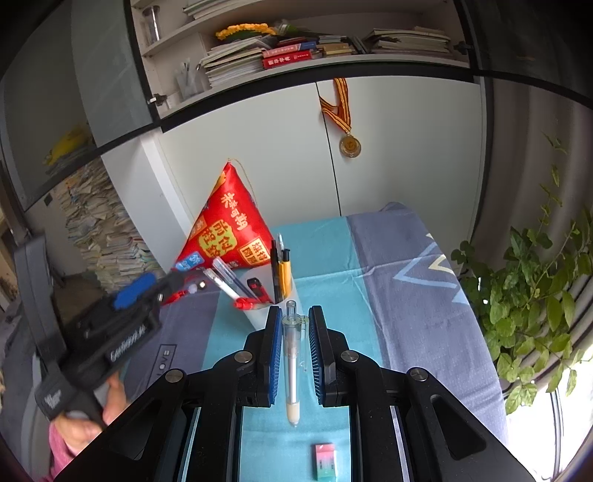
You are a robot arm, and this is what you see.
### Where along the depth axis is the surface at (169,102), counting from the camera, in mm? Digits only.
576

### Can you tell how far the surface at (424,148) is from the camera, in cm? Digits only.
55.0

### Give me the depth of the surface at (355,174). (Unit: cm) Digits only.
63.8

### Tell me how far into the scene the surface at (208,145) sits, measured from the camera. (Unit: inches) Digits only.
23.9

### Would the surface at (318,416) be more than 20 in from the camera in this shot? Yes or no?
No.

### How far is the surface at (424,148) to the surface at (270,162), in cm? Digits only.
47.0

